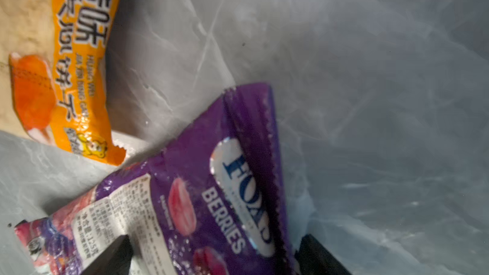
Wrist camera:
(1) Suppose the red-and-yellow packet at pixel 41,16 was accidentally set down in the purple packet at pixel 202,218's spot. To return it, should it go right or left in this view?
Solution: left
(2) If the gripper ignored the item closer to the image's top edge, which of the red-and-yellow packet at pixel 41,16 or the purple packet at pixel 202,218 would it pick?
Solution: the purple packet
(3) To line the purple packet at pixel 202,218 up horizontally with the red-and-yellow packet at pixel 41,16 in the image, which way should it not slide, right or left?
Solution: right
